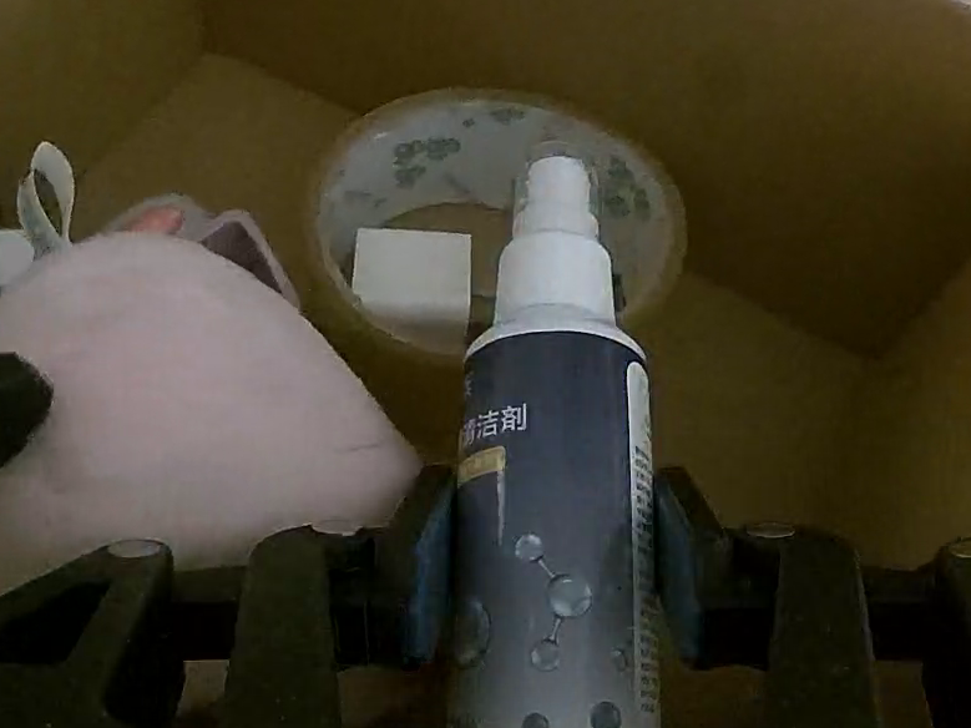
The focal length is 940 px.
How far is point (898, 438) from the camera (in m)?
0.196
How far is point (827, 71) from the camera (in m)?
0.193
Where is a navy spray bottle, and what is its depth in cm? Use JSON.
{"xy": [550, 499], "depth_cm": 12.1}
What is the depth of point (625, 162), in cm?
23.2
